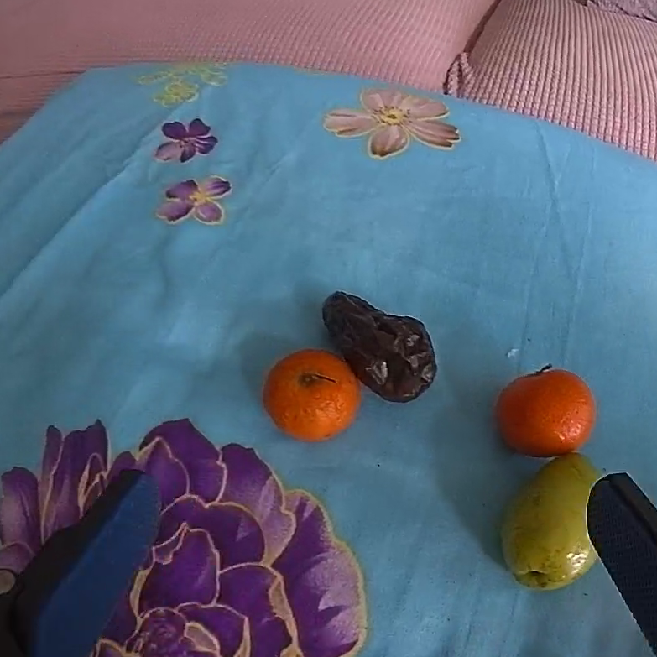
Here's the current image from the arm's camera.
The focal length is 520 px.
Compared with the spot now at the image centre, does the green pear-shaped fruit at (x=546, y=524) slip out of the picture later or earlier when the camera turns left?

earlier

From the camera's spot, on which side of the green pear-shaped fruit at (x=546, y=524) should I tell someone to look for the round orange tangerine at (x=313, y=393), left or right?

left

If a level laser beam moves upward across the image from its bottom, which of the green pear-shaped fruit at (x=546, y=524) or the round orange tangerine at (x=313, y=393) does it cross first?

the green pear-shaped fruit

